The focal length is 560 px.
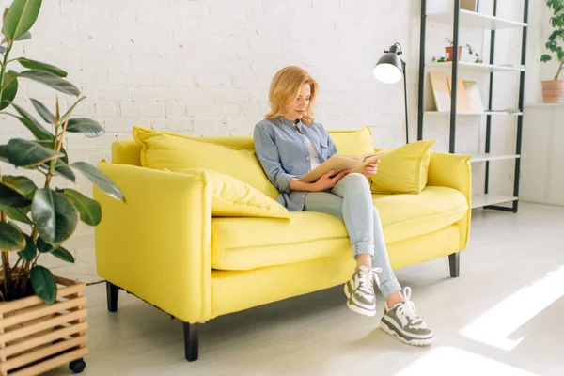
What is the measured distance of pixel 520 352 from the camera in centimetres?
196

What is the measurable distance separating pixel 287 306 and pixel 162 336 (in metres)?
0.57

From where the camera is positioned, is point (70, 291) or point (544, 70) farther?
point (544, 70)

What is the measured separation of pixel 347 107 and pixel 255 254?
2.06 metres

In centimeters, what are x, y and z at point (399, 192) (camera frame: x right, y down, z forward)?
(58, 2, 278)

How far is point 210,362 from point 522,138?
167 inches

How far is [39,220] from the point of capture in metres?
1.43

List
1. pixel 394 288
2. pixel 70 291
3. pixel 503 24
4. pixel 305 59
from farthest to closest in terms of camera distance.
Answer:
pixel 503 24 > pixel 305 59 > pixel 394 288 > pixel 70 291

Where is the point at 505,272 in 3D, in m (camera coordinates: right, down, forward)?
(1.16, 0.44, 2.91)

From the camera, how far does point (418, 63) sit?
4.21m

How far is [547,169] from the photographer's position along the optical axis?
504cm

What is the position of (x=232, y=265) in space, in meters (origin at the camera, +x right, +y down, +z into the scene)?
(-0.16, 0.25, 1.83)

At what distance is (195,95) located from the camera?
297 centimetres

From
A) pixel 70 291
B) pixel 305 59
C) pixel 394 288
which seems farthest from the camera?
pixel 305 59

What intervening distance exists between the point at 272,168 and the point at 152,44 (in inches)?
36.7

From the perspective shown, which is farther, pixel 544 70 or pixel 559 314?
pixel 544 70

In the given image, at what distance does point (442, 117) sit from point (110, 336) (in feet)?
10.8

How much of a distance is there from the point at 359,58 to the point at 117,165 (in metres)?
2.12

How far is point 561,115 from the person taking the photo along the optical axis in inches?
193

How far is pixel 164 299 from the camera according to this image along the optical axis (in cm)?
189

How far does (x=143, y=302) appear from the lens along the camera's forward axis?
96.6 inches

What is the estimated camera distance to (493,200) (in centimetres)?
452

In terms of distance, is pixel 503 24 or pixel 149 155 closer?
pixel 149 155
